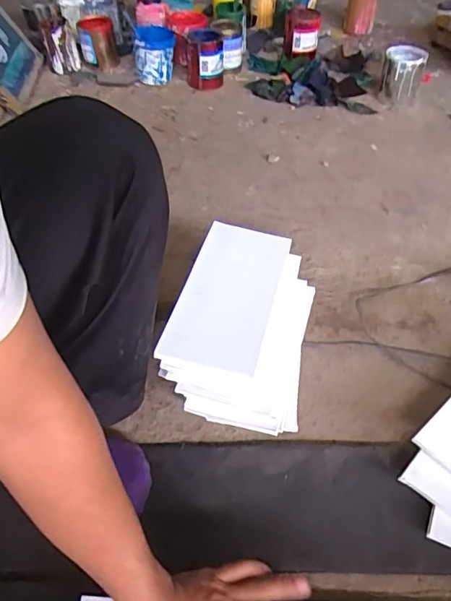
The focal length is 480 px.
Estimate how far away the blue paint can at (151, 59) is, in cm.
144.5
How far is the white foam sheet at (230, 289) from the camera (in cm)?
75.3
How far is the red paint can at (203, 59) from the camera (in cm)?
140.9
